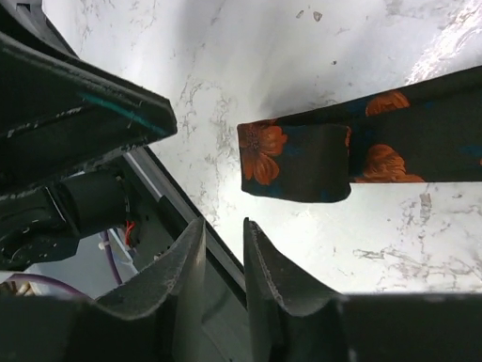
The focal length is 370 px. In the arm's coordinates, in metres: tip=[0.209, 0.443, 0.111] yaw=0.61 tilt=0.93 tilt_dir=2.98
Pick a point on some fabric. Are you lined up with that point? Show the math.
Fabric: pixel (454, 128)
Going straight down, the gripper lands at: (288, 201)
Gap right in the picture ≈ 0.058 m
Gap up in the picture ≈ 0.038 m
Picture right, in the arm's axes = (cos(yaw), sin(yaw)) = (cos(0.61), sin(0.61)) = (0.820, 0.573)
Picture up, in the arm's axes = (-sin(yaw), cos(yaw)) = (-0.573, 0.820)
Move = gap right × picture right + gap up × picture up = 0.058 × (0.820, 0.573) + 0.038 × (-0.573, 0.820) = (0.026, 0.064) m
New position = tip + move = (0.209, 0.443) + (0.026, 0.064) = (0.235, 0.507) m
Length of the move = √(0.026² + 0.064²) = 0.069 m
Lined up (within 0.02 m)? 0.069 ≥ 0.02, so no
